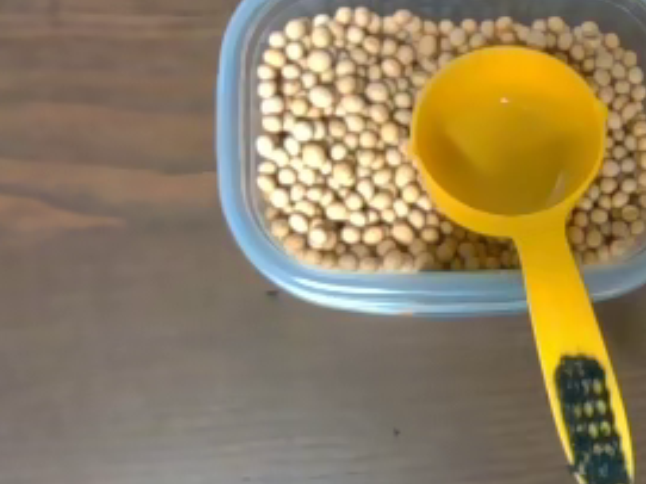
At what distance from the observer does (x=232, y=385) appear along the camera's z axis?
0.319 meters

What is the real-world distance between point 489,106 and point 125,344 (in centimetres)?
17.1

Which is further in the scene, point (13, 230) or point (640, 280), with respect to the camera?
point (13, 230)

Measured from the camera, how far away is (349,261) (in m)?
0.264

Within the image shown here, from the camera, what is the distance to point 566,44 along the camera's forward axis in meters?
0.274

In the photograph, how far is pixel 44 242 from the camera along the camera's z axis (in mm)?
336

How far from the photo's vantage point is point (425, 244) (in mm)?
270

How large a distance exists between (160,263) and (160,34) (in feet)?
0.314

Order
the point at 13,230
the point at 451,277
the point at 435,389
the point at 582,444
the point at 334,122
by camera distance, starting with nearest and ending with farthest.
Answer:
the point at 582,444
the point at 451,277
the point at 334,122
the point at 435,389
the point at 13,230

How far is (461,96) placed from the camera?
0.870 feet

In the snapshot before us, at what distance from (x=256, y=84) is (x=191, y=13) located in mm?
94

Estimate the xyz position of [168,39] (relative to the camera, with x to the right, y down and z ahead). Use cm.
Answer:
(-6.1, -8.3, 34.5)

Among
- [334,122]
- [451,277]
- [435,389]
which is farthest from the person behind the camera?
[435,389]

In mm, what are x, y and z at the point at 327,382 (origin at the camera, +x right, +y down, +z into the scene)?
(3, 57, 315)

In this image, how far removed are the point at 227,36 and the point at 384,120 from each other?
5.8 cm

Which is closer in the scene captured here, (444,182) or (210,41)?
(444,182)

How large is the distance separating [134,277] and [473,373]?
0.141 m

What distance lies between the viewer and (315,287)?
249 millimetres

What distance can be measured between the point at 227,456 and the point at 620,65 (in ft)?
0.697

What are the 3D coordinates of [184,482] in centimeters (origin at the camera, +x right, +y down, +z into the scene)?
(-5.2, 9.5, 31.4)

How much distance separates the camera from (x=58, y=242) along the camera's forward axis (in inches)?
13.20

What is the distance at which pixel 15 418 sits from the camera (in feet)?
1.066

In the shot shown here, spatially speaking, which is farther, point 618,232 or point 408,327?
point 408,327
